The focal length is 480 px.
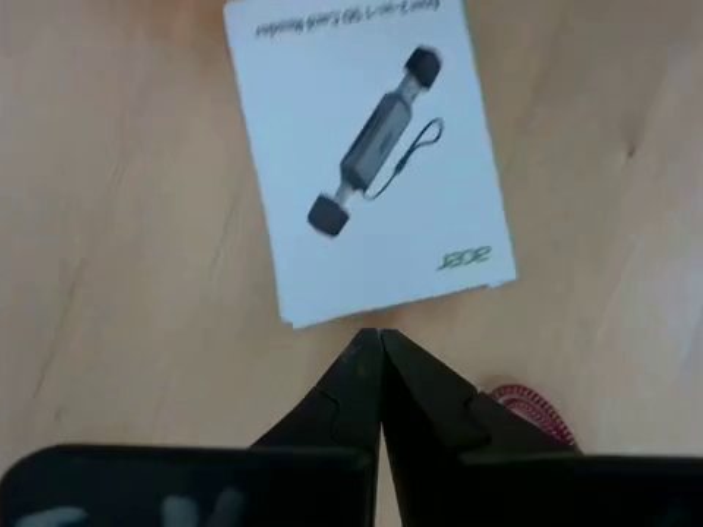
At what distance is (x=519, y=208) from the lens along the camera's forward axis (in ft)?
0.617

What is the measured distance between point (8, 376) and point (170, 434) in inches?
2.47

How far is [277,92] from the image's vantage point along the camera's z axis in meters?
0.162

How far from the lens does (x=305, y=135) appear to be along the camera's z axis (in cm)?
16.3

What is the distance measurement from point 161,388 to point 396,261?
9.7 centimetres

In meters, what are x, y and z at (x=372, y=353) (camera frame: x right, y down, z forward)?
(0.004, 0.017, 0.090)

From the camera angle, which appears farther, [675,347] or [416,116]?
[675,347]

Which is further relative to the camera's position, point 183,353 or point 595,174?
point 595,174

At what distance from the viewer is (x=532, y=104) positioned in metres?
0.190

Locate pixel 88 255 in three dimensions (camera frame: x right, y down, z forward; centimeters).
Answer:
(-9.7, -0.3, 16.8)

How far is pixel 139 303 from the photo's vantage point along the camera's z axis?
0.170m

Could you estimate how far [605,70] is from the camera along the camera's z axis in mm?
194

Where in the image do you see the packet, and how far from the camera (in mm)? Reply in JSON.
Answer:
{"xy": [366, 154], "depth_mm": 165}

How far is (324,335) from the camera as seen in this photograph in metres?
0.178

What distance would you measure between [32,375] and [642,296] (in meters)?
0.234

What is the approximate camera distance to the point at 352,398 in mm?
70

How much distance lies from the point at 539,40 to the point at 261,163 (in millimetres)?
121
